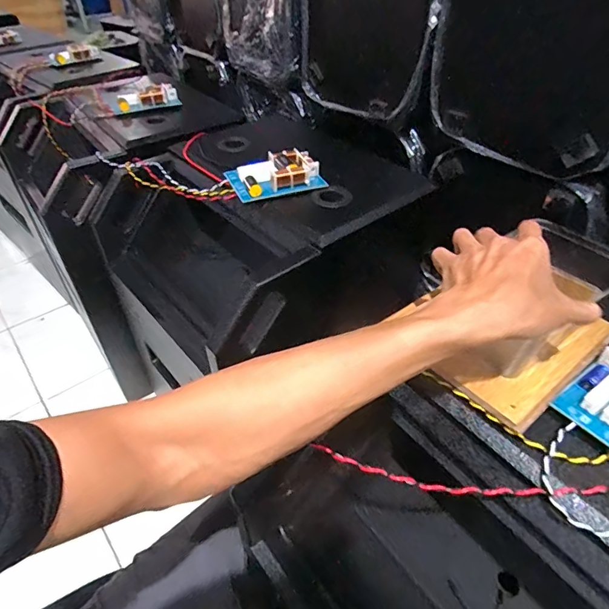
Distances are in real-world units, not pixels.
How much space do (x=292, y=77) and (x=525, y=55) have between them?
0.590 meters

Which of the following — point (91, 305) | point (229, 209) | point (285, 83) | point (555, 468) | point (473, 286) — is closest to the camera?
point (473, 286)

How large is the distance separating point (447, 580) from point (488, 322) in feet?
1.229

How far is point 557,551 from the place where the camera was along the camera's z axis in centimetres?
35.8

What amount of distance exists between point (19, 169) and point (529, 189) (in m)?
1.252

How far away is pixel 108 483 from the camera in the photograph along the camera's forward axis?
0.764 feet

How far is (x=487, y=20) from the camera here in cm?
74.1

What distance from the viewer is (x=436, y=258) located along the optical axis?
0.401 metres

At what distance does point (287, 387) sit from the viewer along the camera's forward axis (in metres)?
0.295

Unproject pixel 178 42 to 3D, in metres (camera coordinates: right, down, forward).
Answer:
(-0.449, -0.939, 1.546)

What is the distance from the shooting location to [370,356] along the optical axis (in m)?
0.304

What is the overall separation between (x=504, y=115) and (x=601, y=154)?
183 millimetres

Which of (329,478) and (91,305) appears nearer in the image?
(329,478)

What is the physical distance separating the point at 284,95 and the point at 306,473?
1020mm

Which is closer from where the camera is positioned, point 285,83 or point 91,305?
point 91,305

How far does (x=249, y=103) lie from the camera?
4.408 ft

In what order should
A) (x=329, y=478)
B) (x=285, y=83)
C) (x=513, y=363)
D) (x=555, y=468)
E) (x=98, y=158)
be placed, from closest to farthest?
(x=555, y=468) < (x=513, y=363) < (x=329, y=478) < (x=98, y=158) < (x=285, y=83)

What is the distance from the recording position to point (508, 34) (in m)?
0.736

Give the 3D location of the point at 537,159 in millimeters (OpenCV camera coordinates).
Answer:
(410, -255, 762)

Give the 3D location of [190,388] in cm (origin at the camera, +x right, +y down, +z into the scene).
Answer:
(-7.7, 5.7, 29.4)

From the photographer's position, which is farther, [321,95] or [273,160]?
[321,95]

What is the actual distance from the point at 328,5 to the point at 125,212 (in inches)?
24.03

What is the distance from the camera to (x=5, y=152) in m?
1.123
